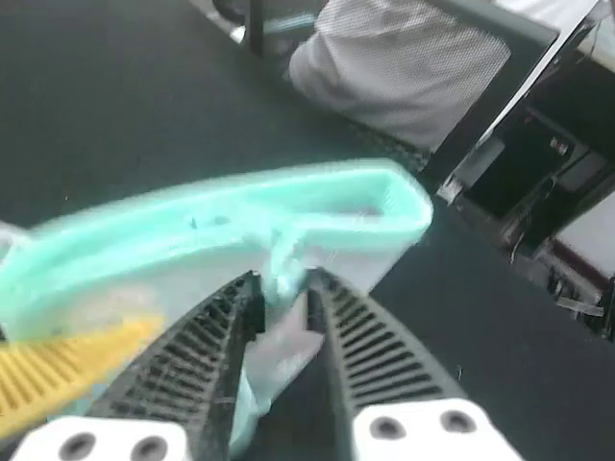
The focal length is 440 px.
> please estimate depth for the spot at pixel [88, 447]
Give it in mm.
approx. 72 mm
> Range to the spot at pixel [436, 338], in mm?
approx. 388 mm
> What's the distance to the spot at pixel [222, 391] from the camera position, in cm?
approx. 9.0 cm
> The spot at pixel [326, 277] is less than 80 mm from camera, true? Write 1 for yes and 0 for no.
0
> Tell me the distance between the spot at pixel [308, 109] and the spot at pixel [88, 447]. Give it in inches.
approx. 19.8 in
